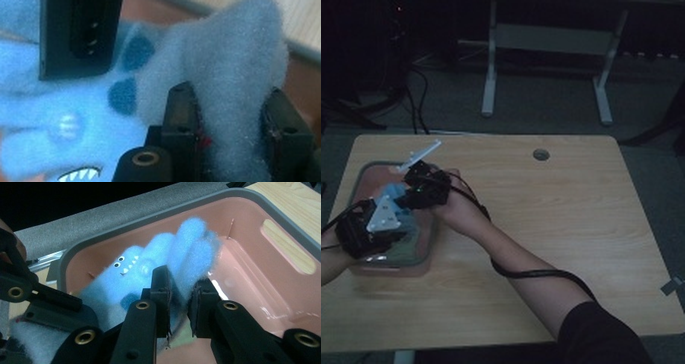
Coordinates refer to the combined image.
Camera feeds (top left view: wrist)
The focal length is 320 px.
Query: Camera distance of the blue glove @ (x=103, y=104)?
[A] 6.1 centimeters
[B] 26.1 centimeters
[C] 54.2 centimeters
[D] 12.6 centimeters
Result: D
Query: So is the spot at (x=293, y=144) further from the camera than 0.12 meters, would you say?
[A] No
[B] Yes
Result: A
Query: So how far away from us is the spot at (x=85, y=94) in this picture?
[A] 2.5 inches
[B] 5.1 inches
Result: B
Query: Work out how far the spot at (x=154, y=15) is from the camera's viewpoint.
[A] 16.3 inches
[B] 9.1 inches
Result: B
